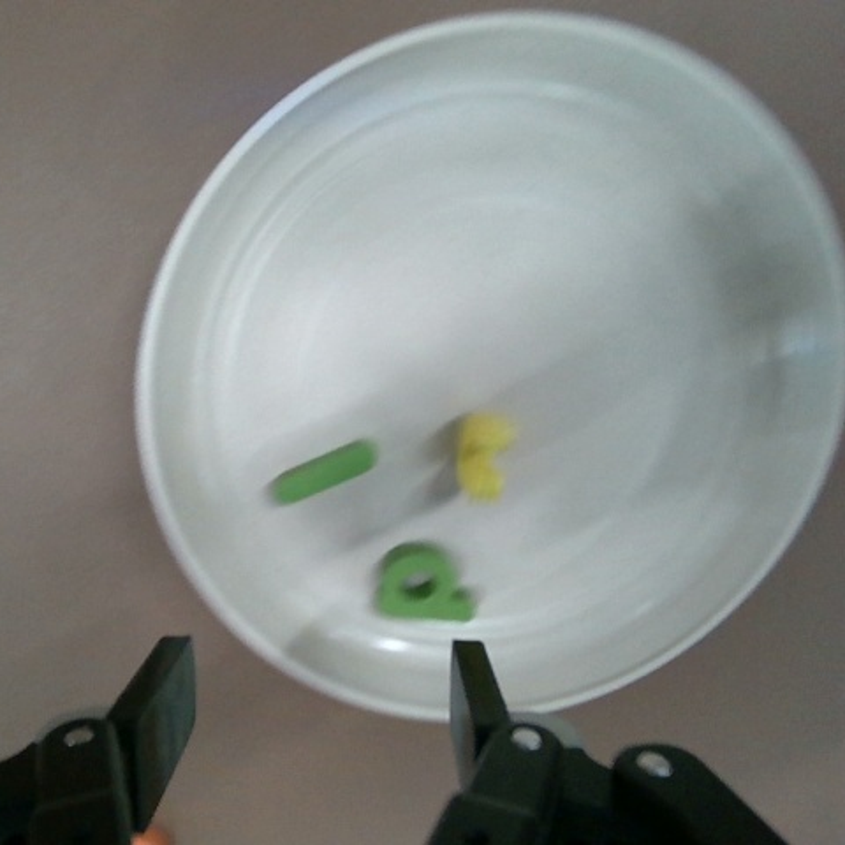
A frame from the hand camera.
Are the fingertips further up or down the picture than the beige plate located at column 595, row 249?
down
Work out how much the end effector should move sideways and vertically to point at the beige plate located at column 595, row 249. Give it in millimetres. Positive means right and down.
76, -106
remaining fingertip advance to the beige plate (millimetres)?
44
